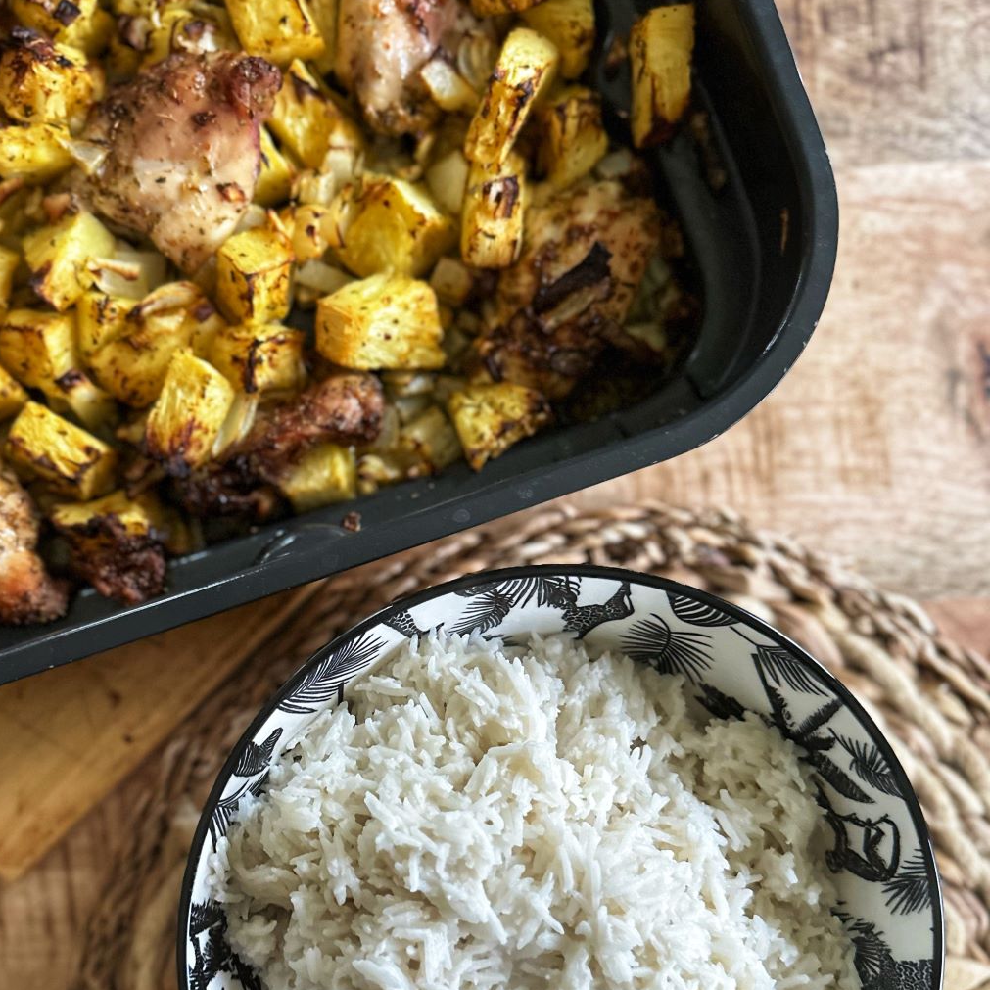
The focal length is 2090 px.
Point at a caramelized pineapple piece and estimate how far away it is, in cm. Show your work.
Location: (661, 72)
Edge pixels: (649, 146), (671, 6)
Size in pixels = sqrt((671 - 649)**2 + (146 - 6)**2) = 142 px
Real size ~ 4.1 cm
Depth = focal length * real size / size in pixels = 2090 * 4.1 / 142 = 60.3 cm
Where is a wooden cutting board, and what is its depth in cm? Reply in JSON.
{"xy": [62, 734], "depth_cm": 64.8}
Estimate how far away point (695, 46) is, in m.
0.611
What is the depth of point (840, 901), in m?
0.569
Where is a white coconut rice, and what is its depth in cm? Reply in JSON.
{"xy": [540, 921], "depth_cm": 53.6}
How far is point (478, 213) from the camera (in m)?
0.603
